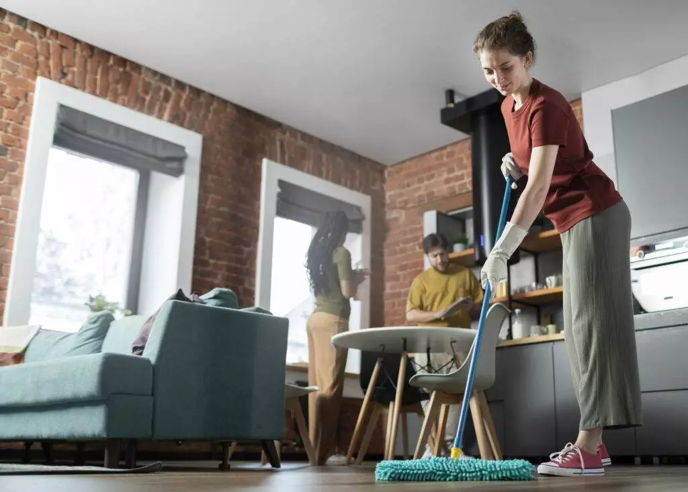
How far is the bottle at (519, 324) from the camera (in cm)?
485.5
